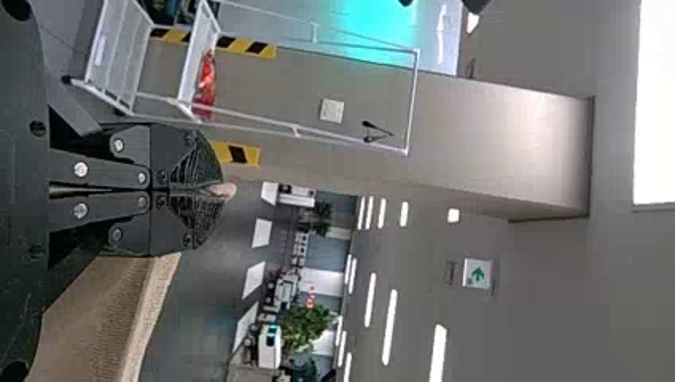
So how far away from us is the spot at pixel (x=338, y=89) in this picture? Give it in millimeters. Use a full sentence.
The estimated depth of the spot at pixel (x=338, y=89) from the camera is 1972 mm.
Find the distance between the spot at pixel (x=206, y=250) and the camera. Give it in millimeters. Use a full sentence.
The spot at pixel (x=206, y=250) is at a depth of 3868 mm.
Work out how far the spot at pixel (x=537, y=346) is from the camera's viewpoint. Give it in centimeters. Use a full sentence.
Looking through the camera, the spot at pixel (x=537, y=346) is about 219.8 cm away.
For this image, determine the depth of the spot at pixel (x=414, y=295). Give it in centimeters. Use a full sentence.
The spot at pixel (x=414, y=295) sits 498.3 cm from the camera.
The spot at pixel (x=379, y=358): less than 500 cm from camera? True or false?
False.
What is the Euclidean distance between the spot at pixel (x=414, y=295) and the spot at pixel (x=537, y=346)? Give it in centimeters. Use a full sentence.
The vector from the spot at pixel (x=414, y=295) to the spot at pixel (x=537, y=346) has a length of 283.9 cm.
